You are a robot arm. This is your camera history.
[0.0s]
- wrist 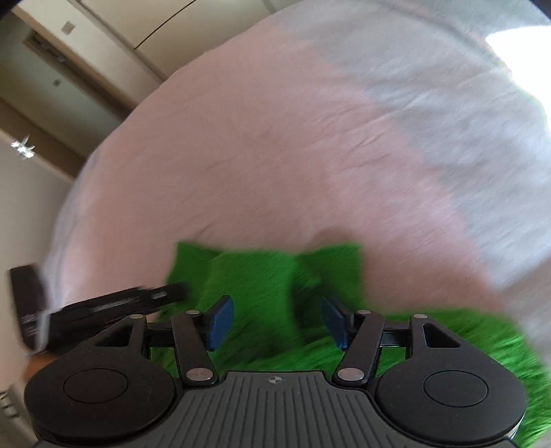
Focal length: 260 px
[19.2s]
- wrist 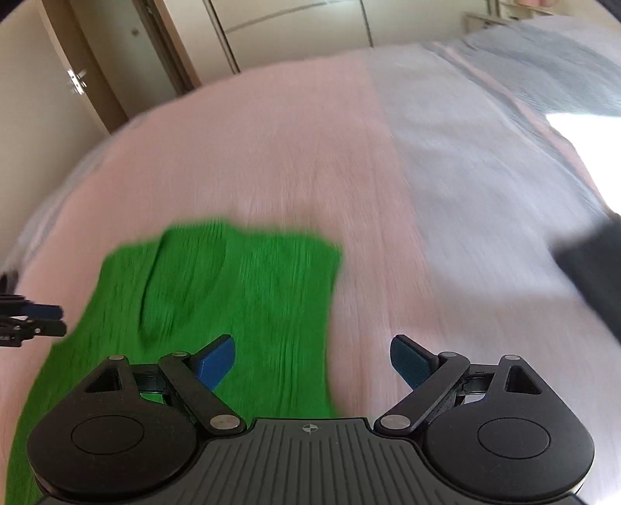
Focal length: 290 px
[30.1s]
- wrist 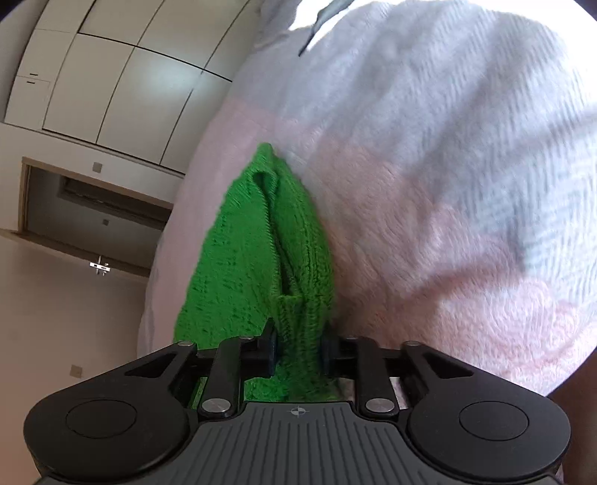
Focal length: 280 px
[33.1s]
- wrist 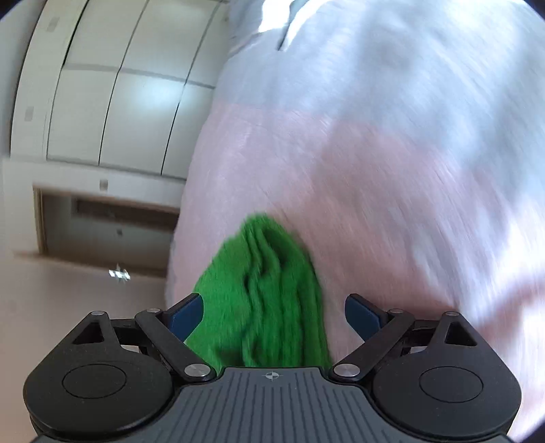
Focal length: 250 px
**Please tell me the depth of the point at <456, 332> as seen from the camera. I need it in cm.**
7.0

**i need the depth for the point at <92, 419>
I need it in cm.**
3.2

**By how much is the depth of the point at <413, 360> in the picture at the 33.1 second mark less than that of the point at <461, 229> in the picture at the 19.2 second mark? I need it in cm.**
16.9

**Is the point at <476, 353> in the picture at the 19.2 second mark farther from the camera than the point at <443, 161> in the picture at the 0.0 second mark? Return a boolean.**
false

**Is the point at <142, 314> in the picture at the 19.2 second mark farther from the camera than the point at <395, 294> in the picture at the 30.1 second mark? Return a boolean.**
true

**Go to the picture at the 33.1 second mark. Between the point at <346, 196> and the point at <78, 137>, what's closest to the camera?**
point at <346, 196>

